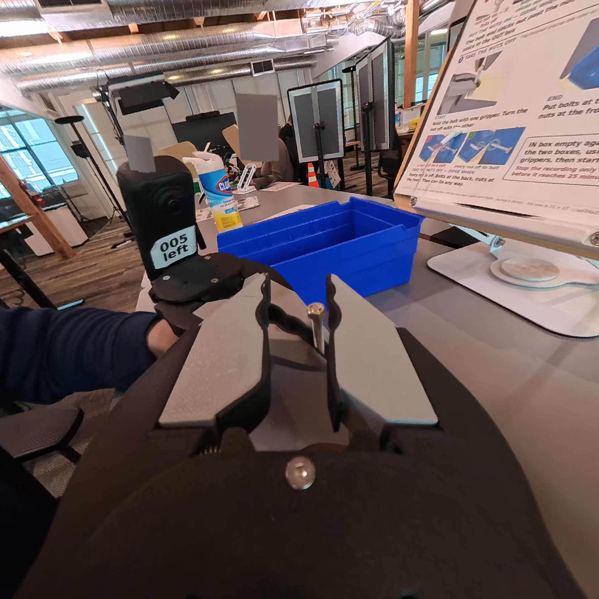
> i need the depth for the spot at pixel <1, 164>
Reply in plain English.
About 346.0 cm.
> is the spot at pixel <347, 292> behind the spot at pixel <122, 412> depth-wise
yep
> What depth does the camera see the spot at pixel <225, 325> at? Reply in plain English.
Depth: 9.4 cm.
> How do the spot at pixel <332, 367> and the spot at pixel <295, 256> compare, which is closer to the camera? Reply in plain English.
The spot at pixel <332, 367> sits closer.
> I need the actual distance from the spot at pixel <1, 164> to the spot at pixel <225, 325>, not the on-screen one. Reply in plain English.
~560.6 cm
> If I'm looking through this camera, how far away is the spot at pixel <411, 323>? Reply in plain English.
32.0 cm, roughly.
